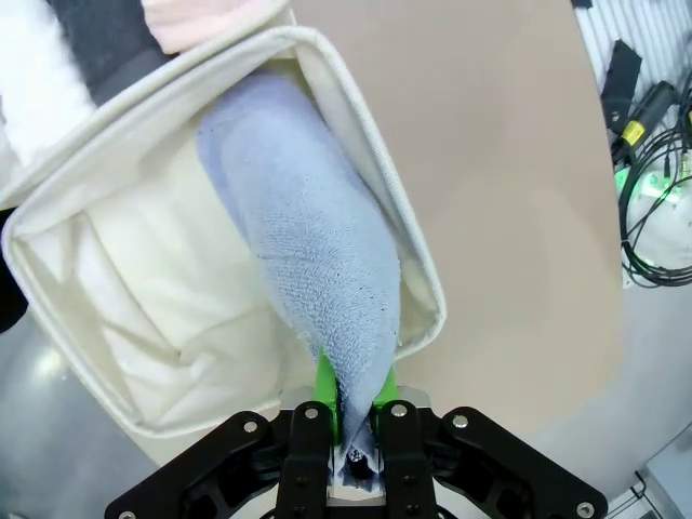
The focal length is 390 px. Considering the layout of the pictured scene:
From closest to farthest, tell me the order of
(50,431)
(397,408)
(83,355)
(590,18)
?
1. (397,408)
2. (83,355)
3. (590,18)
4. (50,431)

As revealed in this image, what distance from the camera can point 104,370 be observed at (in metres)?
0.287

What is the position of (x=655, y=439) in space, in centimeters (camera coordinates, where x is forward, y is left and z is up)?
(235.1, -268.0, -151.0)

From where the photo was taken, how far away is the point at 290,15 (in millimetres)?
182

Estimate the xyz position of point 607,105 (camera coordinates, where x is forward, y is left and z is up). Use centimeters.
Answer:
(47.8, -40.9, 24.8)

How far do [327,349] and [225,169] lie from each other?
102 mm

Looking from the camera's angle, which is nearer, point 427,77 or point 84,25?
point 84,25

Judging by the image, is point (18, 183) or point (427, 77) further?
point (427, 77)

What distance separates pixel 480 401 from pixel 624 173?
1.442 feet

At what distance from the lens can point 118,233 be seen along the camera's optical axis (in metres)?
0.329

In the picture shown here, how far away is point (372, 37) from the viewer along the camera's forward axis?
30.1 cm

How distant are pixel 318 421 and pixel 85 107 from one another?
0.270 meters

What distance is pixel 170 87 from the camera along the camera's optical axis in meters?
0.187

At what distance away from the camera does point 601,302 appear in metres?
0.447

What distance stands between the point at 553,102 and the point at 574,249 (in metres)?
0.174

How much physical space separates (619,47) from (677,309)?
2109 mm

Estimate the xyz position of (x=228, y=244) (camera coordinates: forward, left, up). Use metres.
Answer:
(0.352, 0.107, 0.018)

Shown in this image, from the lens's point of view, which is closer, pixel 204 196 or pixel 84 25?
pixel 84 25

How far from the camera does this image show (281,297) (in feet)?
0.490

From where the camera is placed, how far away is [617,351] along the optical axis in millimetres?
494

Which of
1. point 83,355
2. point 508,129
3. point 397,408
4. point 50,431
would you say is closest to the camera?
point 397,408

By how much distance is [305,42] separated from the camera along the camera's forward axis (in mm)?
188

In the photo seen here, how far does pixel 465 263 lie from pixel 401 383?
162mm
